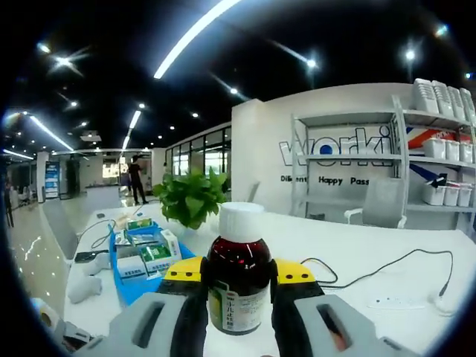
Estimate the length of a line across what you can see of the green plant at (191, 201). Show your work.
Real size: about 23.3 cm
Edges: (188, 172), (194, 229)
Apparent size = sqrt((194 - 188)^2 + (229 - 172)^2) = 57 px
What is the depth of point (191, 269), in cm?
8.1
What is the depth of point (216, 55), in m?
1.780
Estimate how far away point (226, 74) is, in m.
2.302
